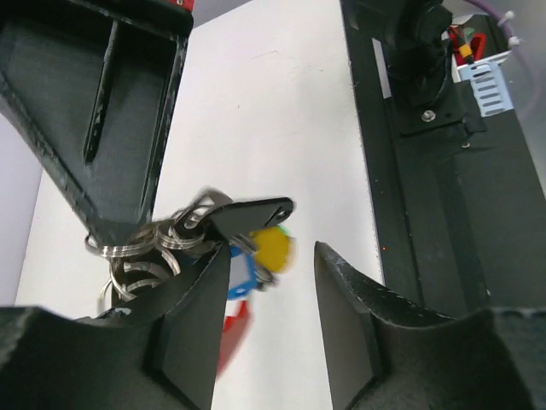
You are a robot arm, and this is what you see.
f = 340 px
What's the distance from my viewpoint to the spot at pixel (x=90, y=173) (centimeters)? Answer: It's roughly 11.3 centimeters from the lens.
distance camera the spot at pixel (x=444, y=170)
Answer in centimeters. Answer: About 37.0 centimeters from the camera.
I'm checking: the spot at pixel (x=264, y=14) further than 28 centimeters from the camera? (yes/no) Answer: Yes
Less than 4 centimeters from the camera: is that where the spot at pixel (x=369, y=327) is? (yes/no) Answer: No
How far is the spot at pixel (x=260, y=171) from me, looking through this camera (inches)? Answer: Depth: 19.0 inches.
